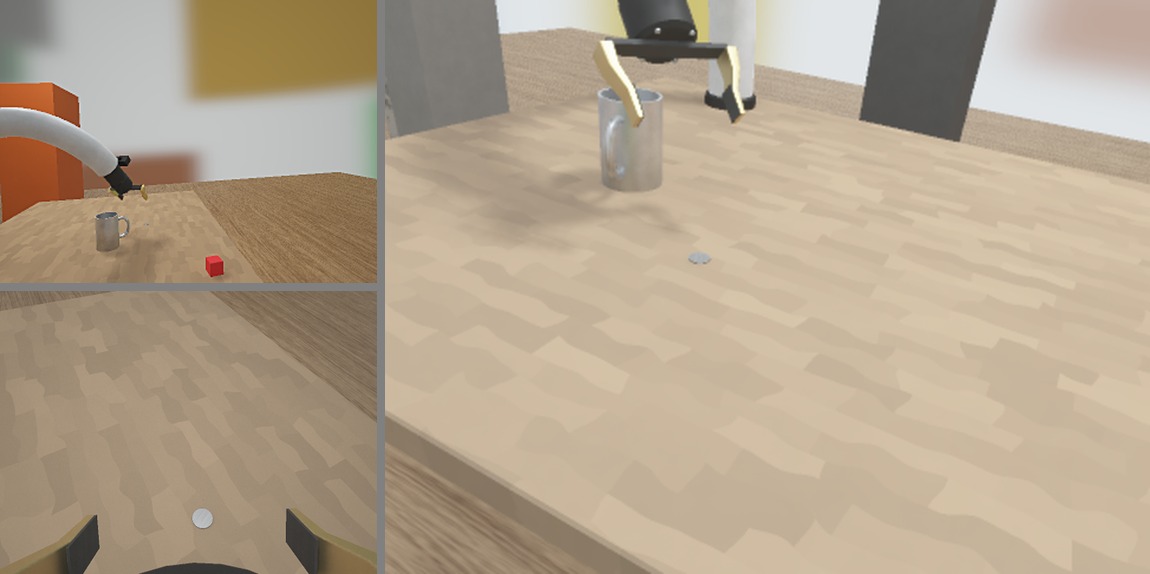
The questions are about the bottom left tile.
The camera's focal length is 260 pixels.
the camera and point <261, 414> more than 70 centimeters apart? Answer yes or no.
No.
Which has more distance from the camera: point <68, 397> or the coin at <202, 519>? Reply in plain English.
In this photo, of the coin at <202, 519> and point <68, 397>, the more distant one is point <68, 397>.
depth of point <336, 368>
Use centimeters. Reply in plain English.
The camera sees point <336, 368> at a depth of 163.4 centimeters.
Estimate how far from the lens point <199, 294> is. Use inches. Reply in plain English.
Measured from the camera, point <199, 294> is 22.6 inches away.
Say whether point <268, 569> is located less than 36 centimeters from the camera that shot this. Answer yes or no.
Yes.
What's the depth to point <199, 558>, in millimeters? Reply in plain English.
From the viewpoint of this photo, point <199, 558> is 229 millimeters away.
